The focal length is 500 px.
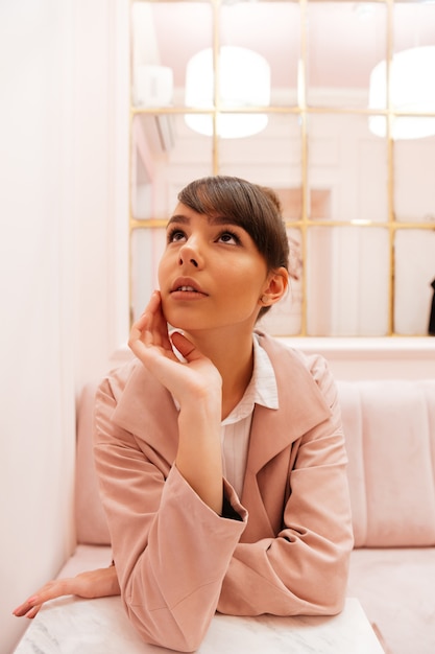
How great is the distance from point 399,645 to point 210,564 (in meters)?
0.66

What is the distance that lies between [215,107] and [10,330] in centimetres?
118

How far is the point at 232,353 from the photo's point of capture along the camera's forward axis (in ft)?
3.37

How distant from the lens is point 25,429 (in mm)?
1175

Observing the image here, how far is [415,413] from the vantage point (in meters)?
1.56

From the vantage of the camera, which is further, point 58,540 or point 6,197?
point 58,540

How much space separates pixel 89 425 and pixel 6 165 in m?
0.83

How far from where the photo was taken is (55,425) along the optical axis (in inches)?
54.9

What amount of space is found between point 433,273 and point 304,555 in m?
1.36

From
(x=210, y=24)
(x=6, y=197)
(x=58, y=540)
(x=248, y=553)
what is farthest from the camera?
(x=210, y=24)

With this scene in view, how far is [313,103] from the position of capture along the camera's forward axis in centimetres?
182

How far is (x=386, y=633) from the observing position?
3.70ft

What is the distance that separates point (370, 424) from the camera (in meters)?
1.55

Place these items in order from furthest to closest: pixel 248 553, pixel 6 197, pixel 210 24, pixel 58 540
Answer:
pixel 210 24
pixel 58 540
pixel 6 197
pixel 248 553

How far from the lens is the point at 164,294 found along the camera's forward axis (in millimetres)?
895

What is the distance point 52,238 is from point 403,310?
1.27 meters

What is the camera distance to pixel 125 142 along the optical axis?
1747mm

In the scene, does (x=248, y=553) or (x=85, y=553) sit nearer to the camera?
(x=248, y=553)

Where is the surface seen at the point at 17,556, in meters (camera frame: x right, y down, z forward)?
(-0.45, 0.51, 1.11)

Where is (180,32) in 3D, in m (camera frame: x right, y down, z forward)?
(-0.13, -1.06, 1.79)

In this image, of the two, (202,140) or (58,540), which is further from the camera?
(202,140)

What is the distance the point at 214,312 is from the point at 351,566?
961 millimetres

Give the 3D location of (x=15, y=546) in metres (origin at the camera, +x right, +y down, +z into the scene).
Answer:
(-0.45, 0.49, 1.10)
